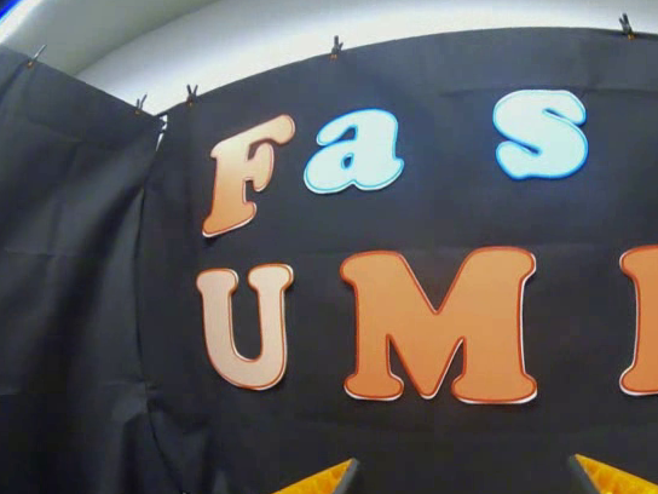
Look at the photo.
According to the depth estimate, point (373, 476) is 67.6 centimetres from the camera.
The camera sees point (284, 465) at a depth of 81.1 centimetres.
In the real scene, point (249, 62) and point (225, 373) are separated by 113.5 centimetres, point to point.
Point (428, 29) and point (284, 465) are 137.4 centimetres apart.
